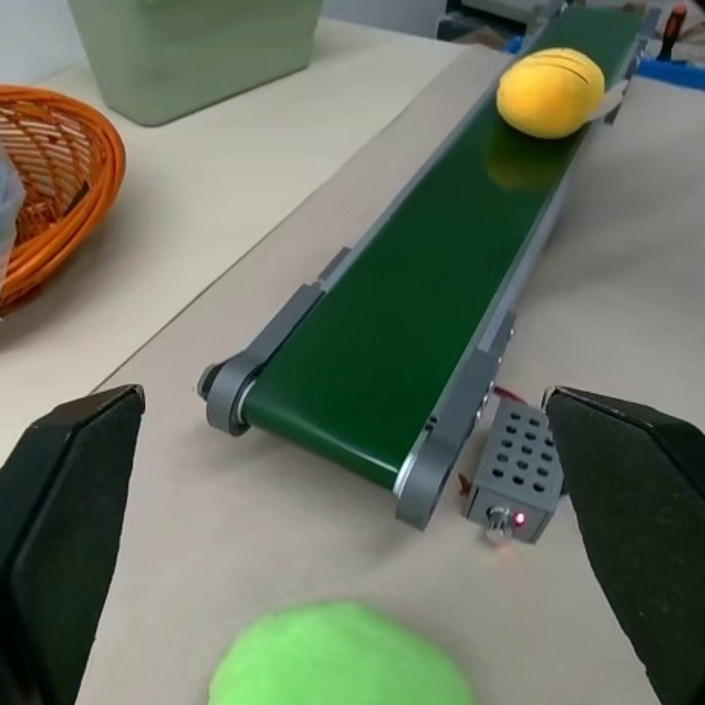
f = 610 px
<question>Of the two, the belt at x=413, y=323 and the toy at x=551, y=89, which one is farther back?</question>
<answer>The toy.</answer>
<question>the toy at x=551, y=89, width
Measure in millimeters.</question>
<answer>Roughly 69mm.</answer>
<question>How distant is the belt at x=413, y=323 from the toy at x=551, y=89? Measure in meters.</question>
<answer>Roughly 0.243m.</answer>
